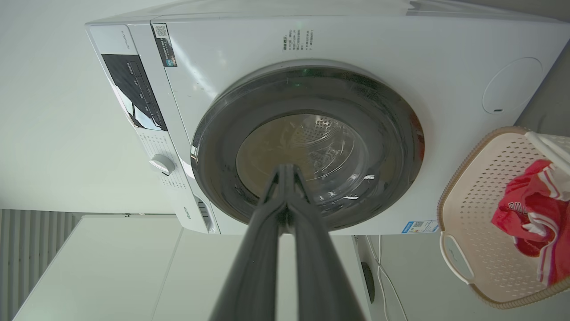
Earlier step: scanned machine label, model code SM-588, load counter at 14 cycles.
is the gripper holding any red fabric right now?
No, the red fabric isn't in the gripper; it's in the basket.
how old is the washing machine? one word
Unknown
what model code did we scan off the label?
The scanned model code was SM-588.
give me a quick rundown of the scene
A white front-loading washing machine fills most of the view, which looks rotated sideways. A beige perforated basket with red and white fabric sits near the right edge. Dark gripper fingers reach in from the bottom, in front of the machine's round door.
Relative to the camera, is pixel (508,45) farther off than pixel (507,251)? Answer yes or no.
no
